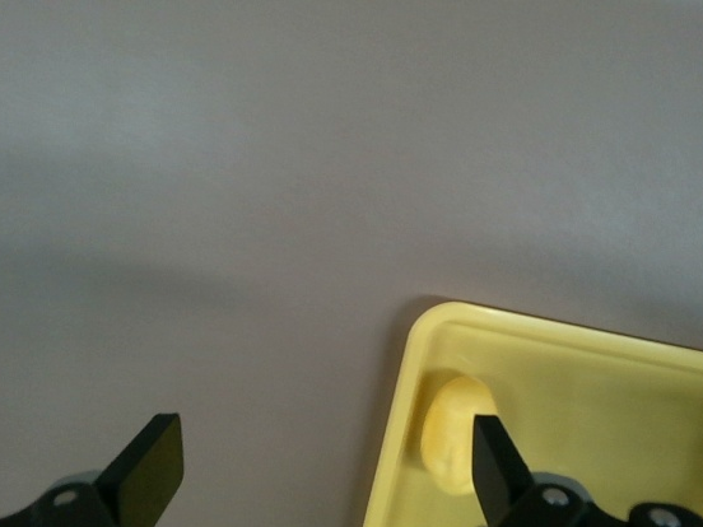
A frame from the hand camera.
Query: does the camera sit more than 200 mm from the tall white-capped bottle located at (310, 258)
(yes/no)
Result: I don't see a tall white-capped bottle.
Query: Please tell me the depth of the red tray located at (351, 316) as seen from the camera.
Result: I can't spot any red tray.
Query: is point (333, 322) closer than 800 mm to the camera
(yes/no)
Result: Yes.
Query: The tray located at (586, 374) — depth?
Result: Roughly 394 mm.
